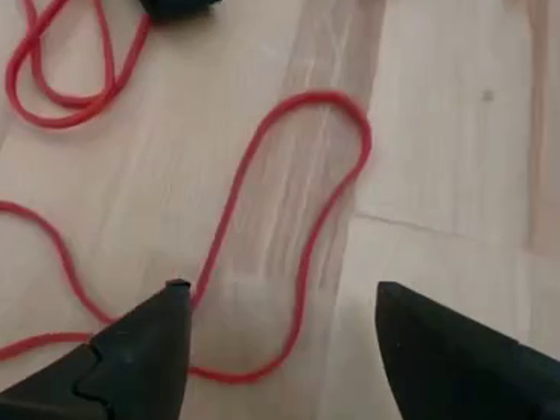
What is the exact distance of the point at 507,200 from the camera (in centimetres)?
12.5

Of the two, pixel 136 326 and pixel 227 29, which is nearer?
pixel 136 326

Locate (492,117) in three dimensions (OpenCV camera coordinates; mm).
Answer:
(54, -23, 131)

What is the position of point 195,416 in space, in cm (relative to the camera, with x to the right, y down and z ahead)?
(-1.8, 4.4, 10.4)

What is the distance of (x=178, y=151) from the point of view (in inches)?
4.74

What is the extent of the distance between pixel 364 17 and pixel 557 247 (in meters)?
0.076

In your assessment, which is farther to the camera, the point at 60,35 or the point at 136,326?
the point at 60,35

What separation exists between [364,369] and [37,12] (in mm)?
122

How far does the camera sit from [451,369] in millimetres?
76

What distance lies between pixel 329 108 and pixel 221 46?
33 mm

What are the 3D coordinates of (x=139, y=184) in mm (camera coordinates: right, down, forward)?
(-34, -6, 117)

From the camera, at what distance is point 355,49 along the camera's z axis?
133mm

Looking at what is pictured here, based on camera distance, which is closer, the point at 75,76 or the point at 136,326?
the point at 136,326

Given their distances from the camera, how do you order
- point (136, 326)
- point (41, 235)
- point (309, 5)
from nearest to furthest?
point (136, 326) < point (41, 235) < point (309, 5)

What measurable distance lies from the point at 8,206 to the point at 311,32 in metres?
0.088

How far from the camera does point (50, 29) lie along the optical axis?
0.413 feet

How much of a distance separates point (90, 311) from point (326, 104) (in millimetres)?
76

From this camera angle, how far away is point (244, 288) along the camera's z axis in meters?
0.113

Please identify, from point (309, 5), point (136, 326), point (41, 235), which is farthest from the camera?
point (309, 5)

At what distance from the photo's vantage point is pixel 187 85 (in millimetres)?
125

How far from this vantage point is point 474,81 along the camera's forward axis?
0.438ft

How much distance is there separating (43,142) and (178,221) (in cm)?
4.0

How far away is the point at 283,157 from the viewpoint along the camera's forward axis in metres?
0.122
